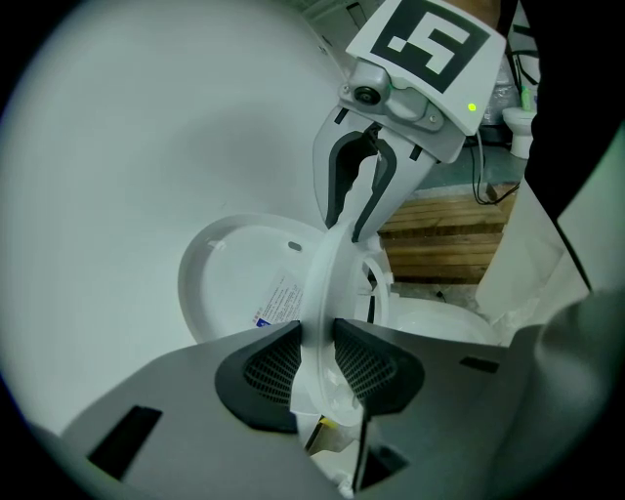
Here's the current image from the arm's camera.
If I'm looking through this camera, how far away is the toilet seat at pixel [327, 263]? No need to be exact. -> It's roughly 127mm from the lens.
If I'm looking through this camera, how far away is the bowl at pixel [440, 328]? No need to be exact. -> It's roughly 411mm from the lens.
If I'm looking through this camera, how far away is pixel [211, 293]? No need to be exact. -> It's roughly 239mm from the lens.
If I'm looking through this camera, how far away is pixel [309, 338]? No need to be exact. -> It's roughly 109mm from the lens.
If I'm looking through this camera, how far away is pixel [430, 159]? No need to be exact. -> It's roughly 84mm from the lens.
If I'm looking through this camera, how far away is pixel [406, 223]? No need to be exact. -> It's roughly 1034mm from the lens.
Find the distance between pixel [280, 115] and the camera. No need to be exact. -> It's about 434mm away.
Determine whether pixel [272, 248] or pixel [187, 255] is closer to the camera. -> Pretty sure it's pixel [187, 255].
